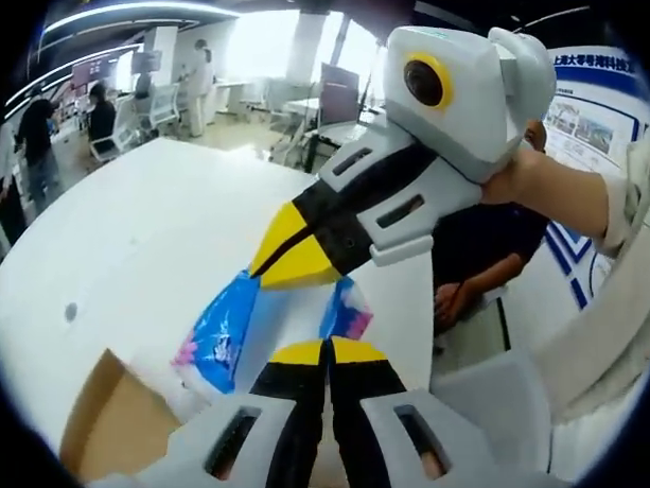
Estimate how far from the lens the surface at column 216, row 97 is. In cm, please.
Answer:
About 312.2 centimetres.
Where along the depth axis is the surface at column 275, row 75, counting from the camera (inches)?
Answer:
About 141.5 inches.
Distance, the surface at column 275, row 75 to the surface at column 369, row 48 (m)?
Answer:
About 1.994 metres.
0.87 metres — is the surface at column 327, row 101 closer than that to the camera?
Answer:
Yes.
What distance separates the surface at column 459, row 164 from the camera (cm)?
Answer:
About 9.1 centimetres.
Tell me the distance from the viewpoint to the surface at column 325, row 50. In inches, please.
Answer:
About 124.0 inches.
